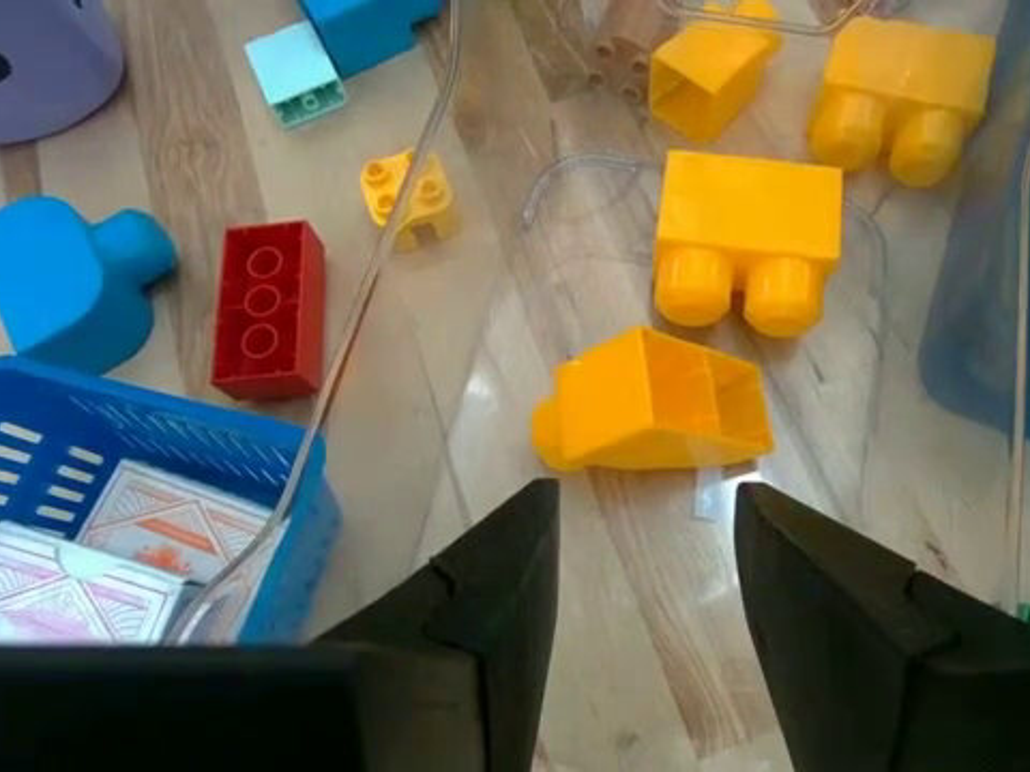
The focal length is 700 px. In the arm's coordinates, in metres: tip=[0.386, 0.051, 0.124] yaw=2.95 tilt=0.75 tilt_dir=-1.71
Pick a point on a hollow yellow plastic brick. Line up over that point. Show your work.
Hollow yellow plastic brick: at (653, 406)
Going straight down, the gripper lands at: (636, 599)
Gap right in the picture ≈ 0.004 m
Gap up in the picture ≈ 0.047 m
Picture right, in the arm's axes = (cos(yaw), sin(yaw)) = (cos(2.95), sin(2.95)) = (-0.982, 0.190)
Picture up, in the arm's axes = (-sin(yaw), cos(yaw)) = (-0.190, -0.982)
Move = gap right * picture right + gap up * picture up = 0.004 * (-0.982, 0.190) + 0.047 * (-0.190, -0.982) = (-0.013, -0.045) m
Goal = tip + move = (0.386, 0.051) + (-0.013, -0.045) = (0.373, 0.006) m
Length of the move = sqrt((-0.013)^2 + (-0.045)^2) = 0.047 m
Lined up before moving (within 0.02 m)? 0.047 >= 0.02, so no
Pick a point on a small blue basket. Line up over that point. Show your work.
Small blue basket: at (41, 427)
Going straight down, the gripper lands at: (636, 599)
Gap right in the picture ≈ -0.192 m
Gap up in the picture ≈ 0.049 m
Picture right, in the arm's axes = (cos(yaw), sin(yaw)) = (cos(2.95), sin(2.95)) = (-0.982, 0.190)
Picture up, in the arm's axes = (-sin(yaw), cos(yaw)) = (-0.190, -0.982)
Move = gap right * picture right + gap up * picture up = -0.192 * (-0.982, 0.190) + 0.049 * (-0.190, -0.982) = (0.179, -0.085) m
Goal = tip + move = (0.386, 0.051) + (0.179, -0.085) = (0.565, -0.034) m
Length of the move = sqrt(0.179^2 + (-0.085)^2) = 0.198 m
Lined up before moving (within 0.02 m)? 0.198 >= 0.02, so no
